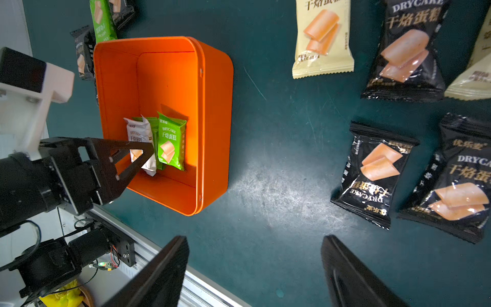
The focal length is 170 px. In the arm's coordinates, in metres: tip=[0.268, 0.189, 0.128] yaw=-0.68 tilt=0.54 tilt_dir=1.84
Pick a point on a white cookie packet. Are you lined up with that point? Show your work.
White cookie packet: pixel (138, 132)
Where the gripper would land: (298, 181)
Offset right in the picture ≈ -0.231 m
Offset up in the picture ≈ 0.049 m
Picture right, in the arm's axes = (cos(yaw), sin(yaw)) = (cos(-0.68), sin(-0.68)) = (0.778, -0.629)
Picture up, in the arm's axes = (-sin(yaw), cos(yaw)) = (0.629, 0.778)
Move = offset right × picture right + offset up × picture up = -0.231 × (0.778, -0.629) + 0.049 × (0.629, 0.778) = (-0.149, 0.183) m
Goal = tip + move = (0.268, 0.189) + (-0.149, 0.183) = (0.119, 0.372) m
Length of the move = √((-0.149)² + 0.183²) = 0.236 m
Lined up (within 0.02 m)? 0.236 ≥ 0.02, so no
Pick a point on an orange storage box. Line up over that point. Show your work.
Orange storage box: pixel (169, 79)
Where the gripper would land: (298, 181)
Offset right in the picture ≈ -0.196 m
Offset up in the picture ≈ 0.123 m
Picture right, in the arm's axes = (cos(yaw), sin(yaw)) = (cos(-0.68), sin(-0.68)) = (0.778, -0.629)
Picture up, in the arm's axes = (-sin(yaw), cos(yaw)) = (0.629, 0.778)
Move = offset right × picture right + offset up × picture up = -0.196 × (0.778, -0.629) + 0.123 × (0.629, 0.778) = (-0.075, 0.219) m
Goal = tip + move = (0.268, 0.189) + (-0.075, 0.219) = (0.193, 0.408) m
Length of the move = √((-0.075)² + 0.219²) = 0.231 m
Lined up to begin with (within 0.02 m)? 0.231 ≥ 0.02, so no
